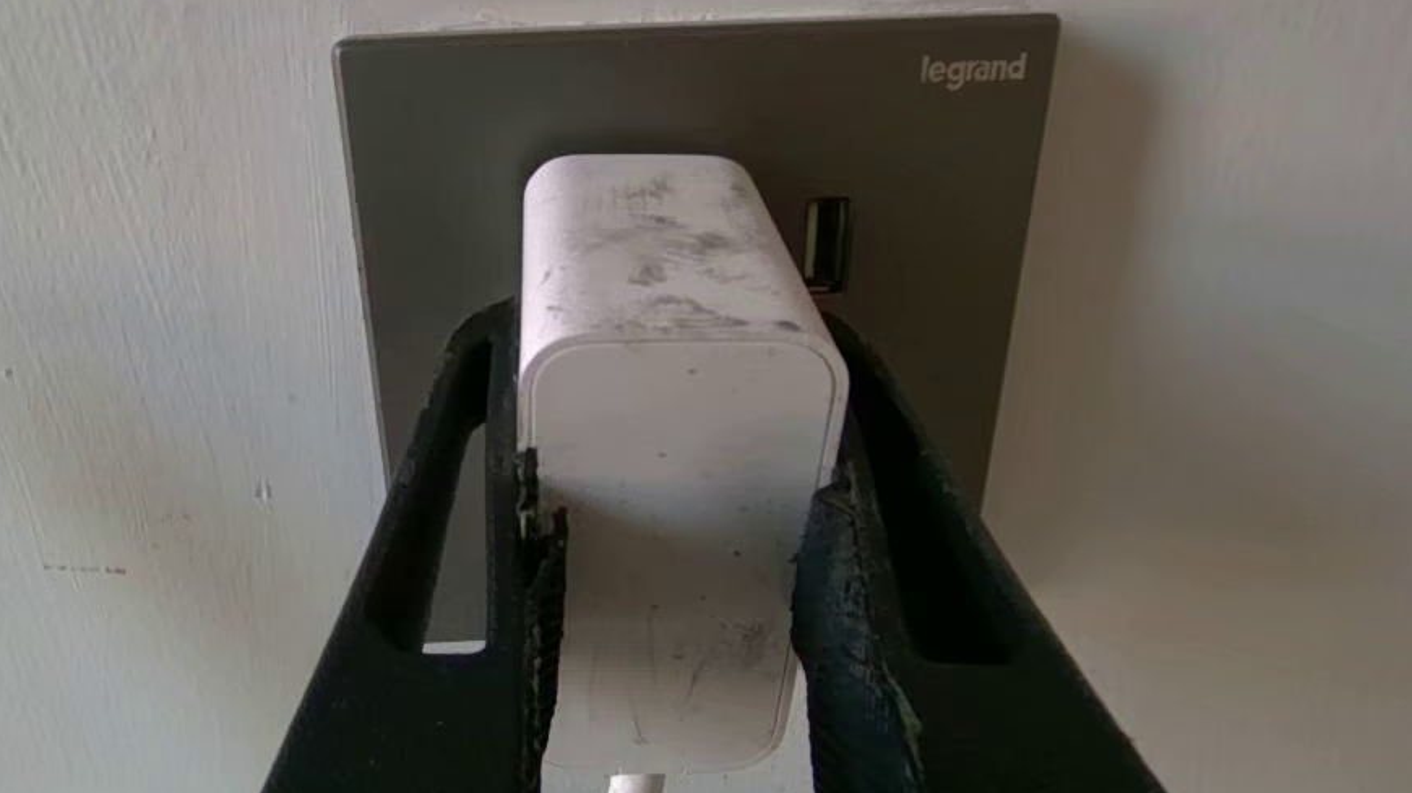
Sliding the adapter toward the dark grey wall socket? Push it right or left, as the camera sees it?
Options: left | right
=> left
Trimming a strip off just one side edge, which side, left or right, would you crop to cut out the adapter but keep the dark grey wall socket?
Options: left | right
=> right
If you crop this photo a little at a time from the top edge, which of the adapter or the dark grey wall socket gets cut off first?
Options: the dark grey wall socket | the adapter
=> the dark grey wall socket
